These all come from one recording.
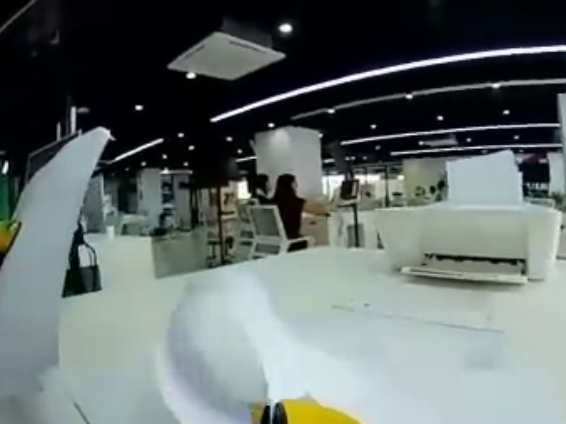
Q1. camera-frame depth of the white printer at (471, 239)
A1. 66.8 centimeters

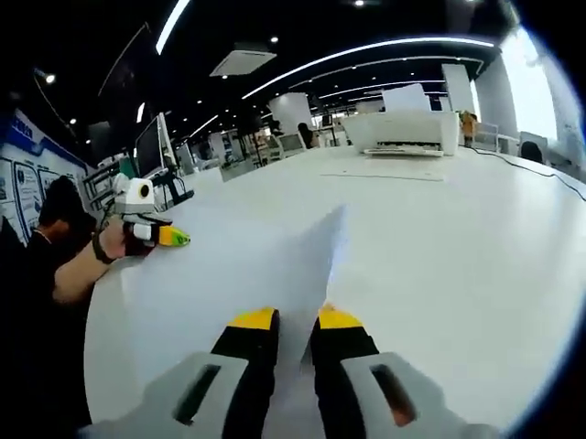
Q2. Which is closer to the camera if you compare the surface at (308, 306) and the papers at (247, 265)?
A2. The surface at (308, 306)

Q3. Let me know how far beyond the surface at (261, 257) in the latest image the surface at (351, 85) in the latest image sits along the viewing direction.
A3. 452.3 centimeters

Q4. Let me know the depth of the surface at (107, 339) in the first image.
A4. 40.4 centimeters

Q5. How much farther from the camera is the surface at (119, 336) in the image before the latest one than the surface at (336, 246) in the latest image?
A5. 23.2 centimeters

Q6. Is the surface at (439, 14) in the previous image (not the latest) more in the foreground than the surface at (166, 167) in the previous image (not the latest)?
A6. Yes

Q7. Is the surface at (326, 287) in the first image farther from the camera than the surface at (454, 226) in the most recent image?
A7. Yes

